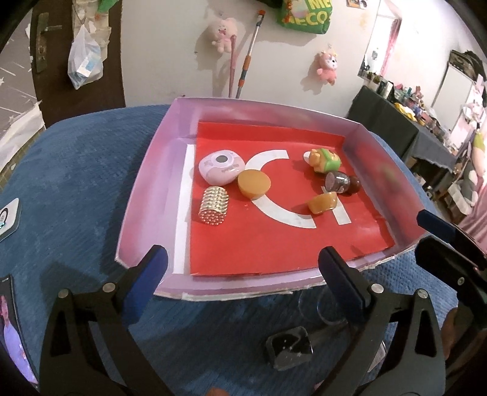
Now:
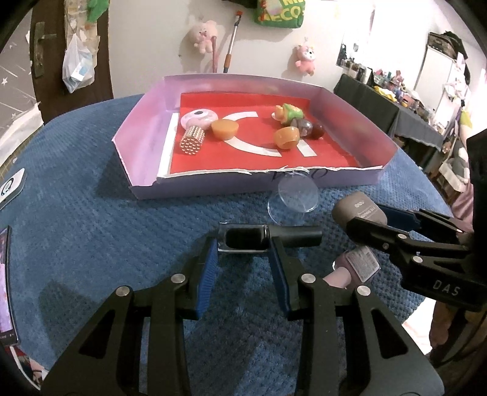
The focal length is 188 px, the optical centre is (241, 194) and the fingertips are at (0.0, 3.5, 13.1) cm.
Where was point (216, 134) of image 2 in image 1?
[243, 192]
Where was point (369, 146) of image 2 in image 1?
[400, 203]
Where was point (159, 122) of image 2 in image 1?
[171, 159]
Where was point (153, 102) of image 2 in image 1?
[165, 134]
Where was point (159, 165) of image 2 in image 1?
[174, 239]
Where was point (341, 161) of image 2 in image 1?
[374, 231]
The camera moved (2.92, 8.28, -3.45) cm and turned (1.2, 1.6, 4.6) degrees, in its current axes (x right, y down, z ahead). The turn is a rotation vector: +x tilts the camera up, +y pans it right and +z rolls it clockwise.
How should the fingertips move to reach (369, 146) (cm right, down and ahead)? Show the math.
Match in image 1: (400, 203)
Lens distortion: too large to triangulate
Estimated depth: about 22.9 cm
Right of the camera: about 19.4 cm
Down from the camera: about -7.2 cm
Offset = (right, down, depth) - fingertips = (19.4, -7.2, 22.9) - (0.0, 3.5, 13.1) = (19.4, -10.7, 9.8) cm
Would closing now pinch that exact spot? no
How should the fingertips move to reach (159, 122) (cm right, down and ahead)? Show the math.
Match in image 1: (171, 159)
Lens distortion: too large to triangulate
Estimated depth: about 26.6 cm
Right of the camera: about -13.1 cm
Down from the camera: about -11.5 cm
Offset = (right, down, depth) - fingertips = (-13.1, -11.5, 26.6) - (0.0, 3.5, 13.1) = (-13.1, -15.0, 13.5) cm
Would closing now pinch that exact spot? no
